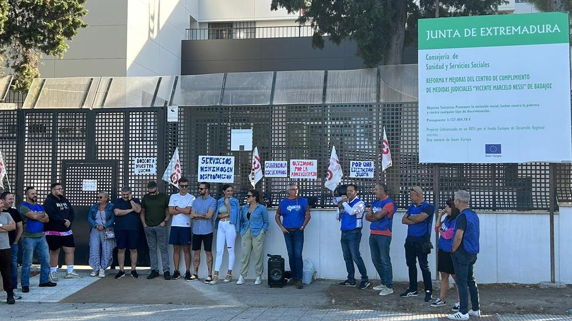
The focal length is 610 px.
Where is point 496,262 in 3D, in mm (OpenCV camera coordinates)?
(3826, 1861, 11303)

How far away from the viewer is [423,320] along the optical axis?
8.69 meters

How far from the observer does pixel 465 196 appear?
28.6 ft

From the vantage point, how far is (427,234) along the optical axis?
9998 mm

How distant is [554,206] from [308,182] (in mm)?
4485

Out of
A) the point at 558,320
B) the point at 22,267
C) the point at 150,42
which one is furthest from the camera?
the point at 150,42

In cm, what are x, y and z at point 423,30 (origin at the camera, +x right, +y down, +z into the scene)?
(251, -239, 1132)

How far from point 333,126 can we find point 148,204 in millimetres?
3920

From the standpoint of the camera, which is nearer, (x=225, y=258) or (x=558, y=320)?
(x=558, y=320)

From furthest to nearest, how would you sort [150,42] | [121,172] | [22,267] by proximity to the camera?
[150,42] > [121,172] > [22,267]

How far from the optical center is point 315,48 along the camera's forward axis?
2511 cm

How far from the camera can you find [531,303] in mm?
9784

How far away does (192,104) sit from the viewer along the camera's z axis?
41.7ft

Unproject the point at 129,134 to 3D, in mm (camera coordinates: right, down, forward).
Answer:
(-3249, -537, 12639)

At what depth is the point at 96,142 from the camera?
12764 mm

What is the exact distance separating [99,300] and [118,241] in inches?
73.2

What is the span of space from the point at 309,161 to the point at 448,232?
3.62 metres

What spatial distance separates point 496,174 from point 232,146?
16.6 ft

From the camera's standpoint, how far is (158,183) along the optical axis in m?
12.4

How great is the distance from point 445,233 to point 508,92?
3242mm

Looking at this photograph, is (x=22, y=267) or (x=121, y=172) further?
(x=121, y=172)

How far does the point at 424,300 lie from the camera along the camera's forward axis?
9.99 m

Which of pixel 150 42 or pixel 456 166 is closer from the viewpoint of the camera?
pixel 456 166
